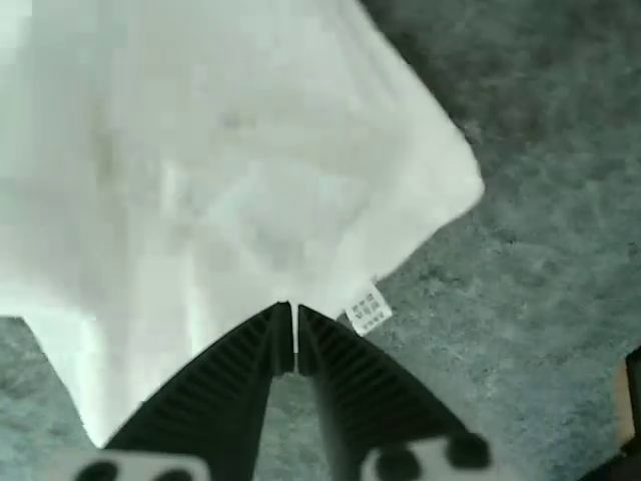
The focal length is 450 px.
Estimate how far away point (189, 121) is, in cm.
14.5
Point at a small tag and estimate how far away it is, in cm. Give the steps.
Location: (366, 309)
Opposite edges: (351, 323), (383, 299)
Size in the image = √((383 − 351)² + (323 − 299)²) = 40 px
Physical size ≈ 1.6 cm
Depth = focal length × physical size / size in the image = 450 × 1.6 / 40 = 18.0 cm
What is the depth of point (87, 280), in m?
0.16
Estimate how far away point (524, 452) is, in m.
0.22
